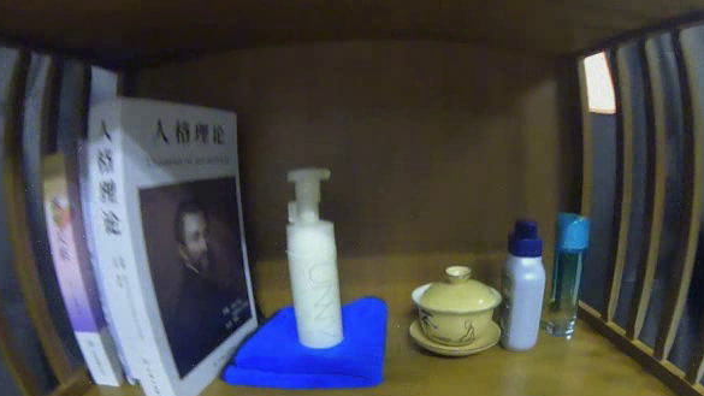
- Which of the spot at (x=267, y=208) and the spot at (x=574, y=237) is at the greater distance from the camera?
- the spot at (x=267, y=208)
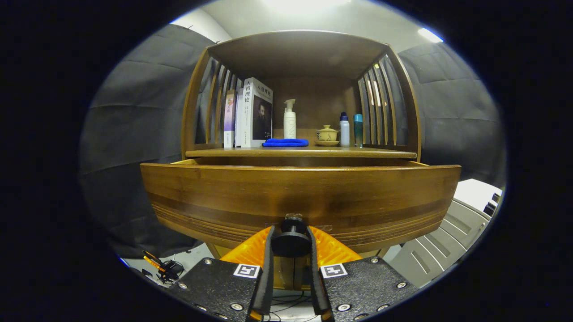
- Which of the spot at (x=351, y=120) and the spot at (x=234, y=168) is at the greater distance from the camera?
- the spot at (x=351, y=120)
